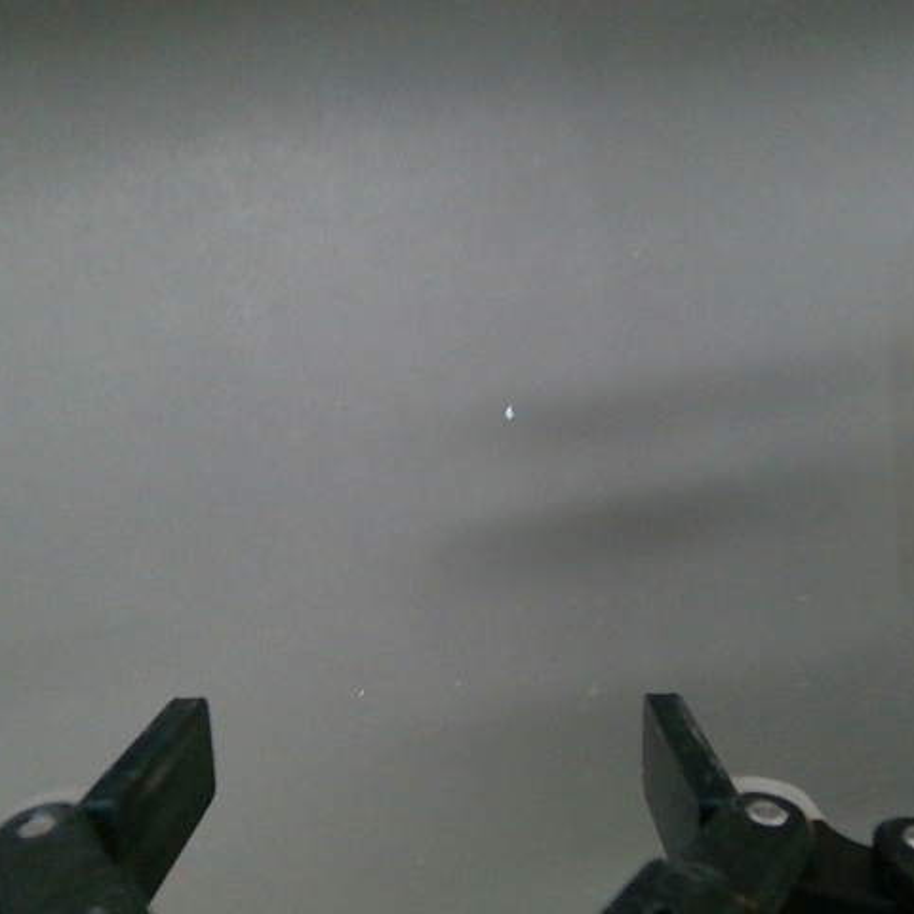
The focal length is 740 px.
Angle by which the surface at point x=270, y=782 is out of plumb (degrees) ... 90
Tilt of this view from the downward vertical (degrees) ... 13
